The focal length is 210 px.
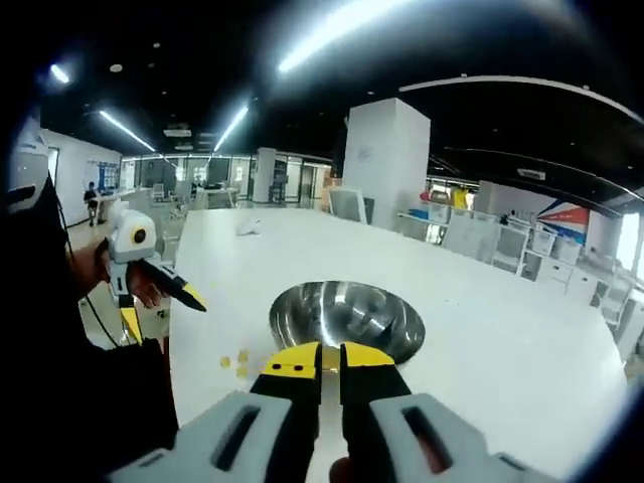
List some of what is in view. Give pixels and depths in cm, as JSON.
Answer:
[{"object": "bowl", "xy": [346, 319], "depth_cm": 30.1}, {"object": "candies", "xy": [242, 357], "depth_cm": 25.4}]

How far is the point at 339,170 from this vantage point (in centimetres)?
386.0

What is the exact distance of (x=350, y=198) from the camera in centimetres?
155.4

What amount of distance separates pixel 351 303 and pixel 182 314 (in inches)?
12.30

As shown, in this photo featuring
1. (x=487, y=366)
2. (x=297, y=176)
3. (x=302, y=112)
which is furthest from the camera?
(x=297, y=176)

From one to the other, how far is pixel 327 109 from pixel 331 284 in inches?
169.90

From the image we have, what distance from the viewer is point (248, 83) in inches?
102.77

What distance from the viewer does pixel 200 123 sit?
4140 mm

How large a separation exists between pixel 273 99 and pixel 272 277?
4057 mm

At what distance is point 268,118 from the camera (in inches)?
165.51

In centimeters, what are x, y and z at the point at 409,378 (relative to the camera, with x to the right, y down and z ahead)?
(11.0, 19.5, 24.4)

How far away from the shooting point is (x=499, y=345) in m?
0.290

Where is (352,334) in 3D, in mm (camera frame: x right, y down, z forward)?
(29, 132, 285)

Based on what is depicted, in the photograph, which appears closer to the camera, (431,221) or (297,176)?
(431,221)

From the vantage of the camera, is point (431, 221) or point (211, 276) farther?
point (431, 221)

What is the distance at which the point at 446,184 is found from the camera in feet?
19.798

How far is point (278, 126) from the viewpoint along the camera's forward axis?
4700 mm

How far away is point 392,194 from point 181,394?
10.260 ft
